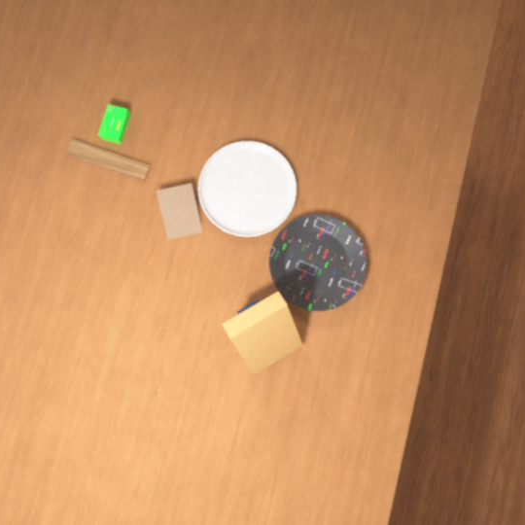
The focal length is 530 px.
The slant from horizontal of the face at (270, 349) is 60 degrees.
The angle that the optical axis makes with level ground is 82 degrees.
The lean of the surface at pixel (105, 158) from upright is 90 degrees.
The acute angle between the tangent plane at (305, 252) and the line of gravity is 90 degrees.
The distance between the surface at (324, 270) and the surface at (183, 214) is 12.1 inches.
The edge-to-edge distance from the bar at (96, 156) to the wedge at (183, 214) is 1.6 inches.
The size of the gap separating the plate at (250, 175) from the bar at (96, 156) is 4.2 inches.
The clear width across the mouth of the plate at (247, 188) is 7.6 inches.
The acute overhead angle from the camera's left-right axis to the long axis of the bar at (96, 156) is 19 degrees.
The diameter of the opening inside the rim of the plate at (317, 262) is 7.5 inches.
